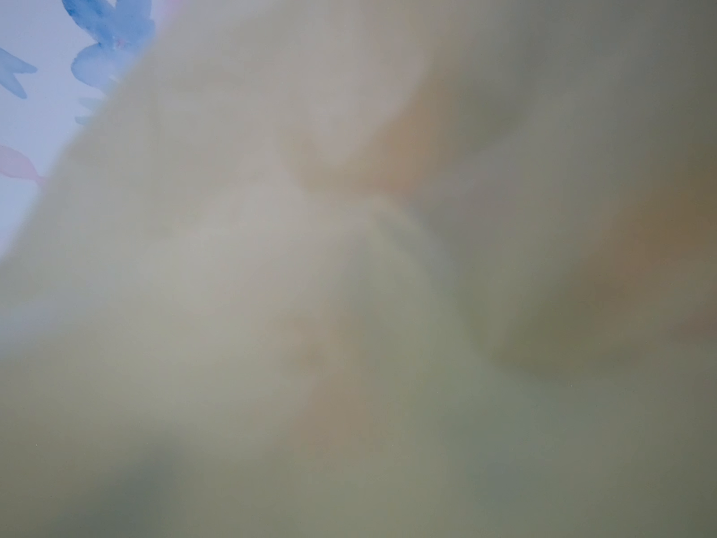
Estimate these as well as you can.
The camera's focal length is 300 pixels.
Please report the distance between the lens and the surface at [1, 218].
around 26.2 centimeters
From the camera, how far is the surface at [131, 79]?
around 30.2 centimeters
Okay, the surface at [508, 482] versus the surface at [81, 130]: which one's closer to the camera?
the surface at [508, 482]
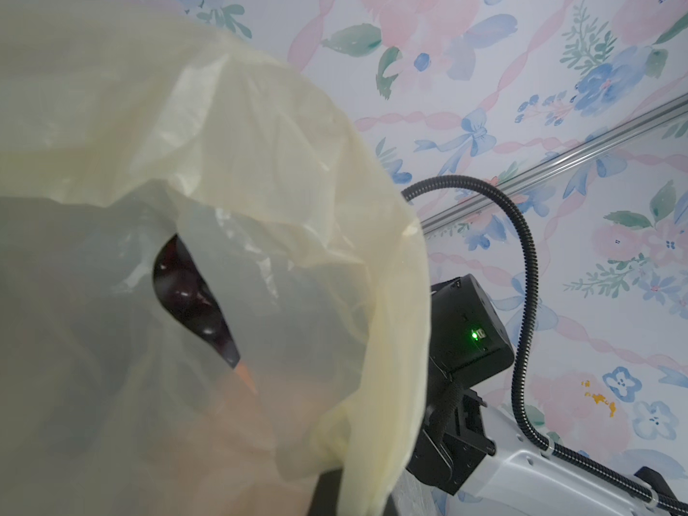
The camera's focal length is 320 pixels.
Please report the distance between the lens and the surface at [445, 47].
around 51.8 centimeters
From the camera, how far is the surface at [577, 50]?
around 57.6 centimeters
Okay, the surface at [282, 13] versus the surface at [609, 162]: which one's closer to the camera?
the surface at [282, 13]
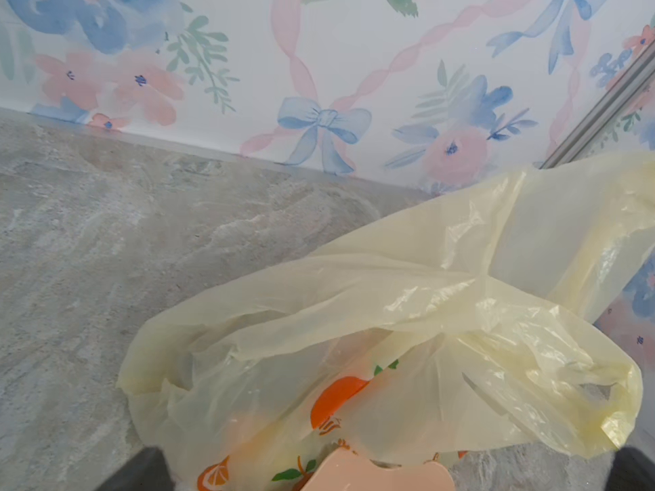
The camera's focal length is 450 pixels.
Please report the distance between the lens and the surface at [561, 148].
around 85.3 centimeters
From the camera, how far is the surface at [240, 322]?
around 36.5 centimeters
Okay, the surface at [303, 322] versus the surface at [488, 98]: which one's closer to the camera?
the surface at [303, 322]
